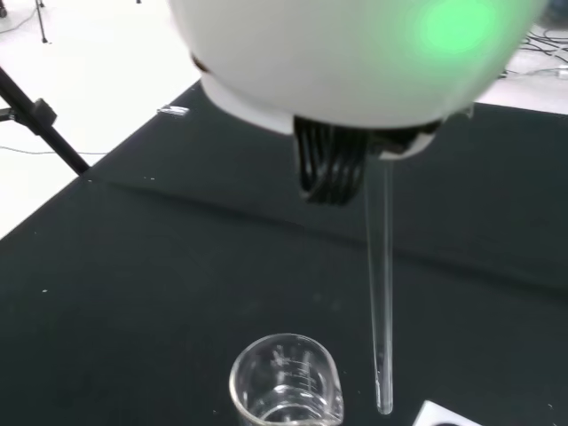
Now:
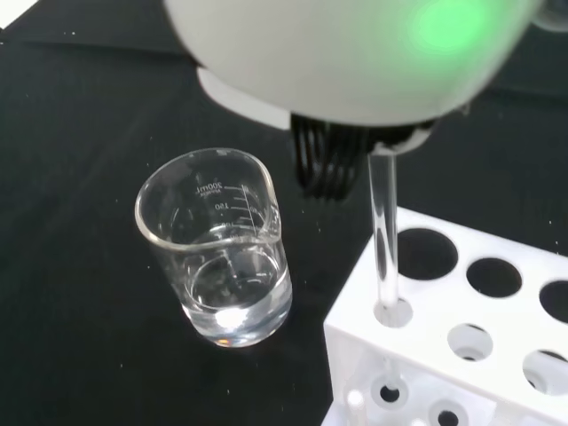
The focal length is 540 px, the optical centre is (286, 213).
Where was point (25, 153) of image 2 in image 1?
[111, 289]
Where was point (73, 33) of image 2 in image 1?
[153, 178]
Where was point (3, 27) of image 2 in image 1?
[91, 165]
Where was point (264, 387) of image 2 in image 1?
out of view
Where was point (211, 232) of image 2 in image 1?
[274, 391]
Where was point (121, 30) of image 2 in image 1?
[193, 180]
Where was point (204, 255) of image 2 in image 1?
out of view
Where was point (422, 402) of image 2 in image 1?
out of view
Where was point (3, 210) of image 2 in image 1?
[92, 342]
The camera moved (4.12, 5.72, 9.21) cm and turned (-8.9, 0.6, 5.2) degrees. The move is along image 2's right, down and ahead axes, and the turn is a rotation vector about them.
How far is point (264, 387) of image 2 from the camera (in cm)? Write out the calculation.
Same point in image 1: out of view, so can't triangulate
Depth: about 29.7 cm
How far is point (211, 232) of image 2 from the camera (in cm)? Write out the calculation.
Same point in image 1: (274, 391)
Lens distortion: small
With the camera's turn undone = (274, 391) rotated by (8.9, -0.6, -5.2) degrees = (281, 303)
Shift in y = 303 - 232 = 71 px
Pixels from centre = 303 - 213 = 90 px
Depth = (focal length * move down - pixels from centre * move ahead) / shift = (540 * 5.72 - 90 * 9.21) / 71 = (3088.8 - 828.9) / 71 = 2259.9 / 71 = 31.8 cm
